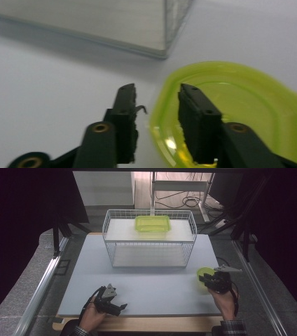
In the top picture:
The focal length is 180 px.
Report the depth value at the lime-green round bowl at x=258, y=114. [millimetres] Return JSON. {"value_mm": 193}
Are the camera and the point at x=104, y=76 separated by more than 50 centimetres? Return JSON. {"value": false}
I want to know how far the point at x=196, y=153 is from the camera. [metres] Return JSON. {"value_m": 0.078}
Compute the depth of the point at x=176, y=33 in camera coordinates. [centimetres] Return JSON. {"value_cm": 26.4}
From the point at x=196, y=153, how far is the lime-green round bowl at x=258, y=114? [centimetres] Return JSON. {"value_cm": 14.9}
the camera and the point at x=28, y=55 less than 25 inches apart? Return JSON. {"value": true}
